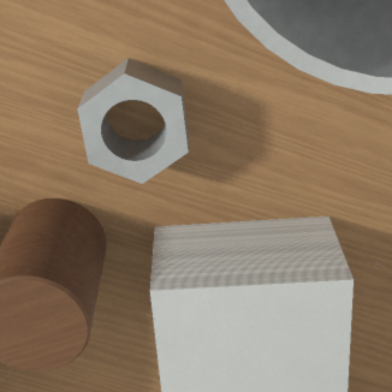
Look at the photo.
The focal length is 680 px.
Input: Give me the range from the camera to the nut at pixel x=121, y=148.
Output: 8.7 inches
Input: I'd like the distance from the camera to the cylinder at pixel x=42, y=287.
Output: 7.7 inches
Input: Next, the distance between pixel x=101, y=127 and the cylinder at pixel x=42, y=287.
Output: 2.1 inches
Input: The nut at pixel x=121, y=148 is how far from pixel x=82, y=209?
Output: 1.2 inches
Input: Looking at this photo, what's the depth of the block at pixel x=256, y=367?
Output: 8.9 inches
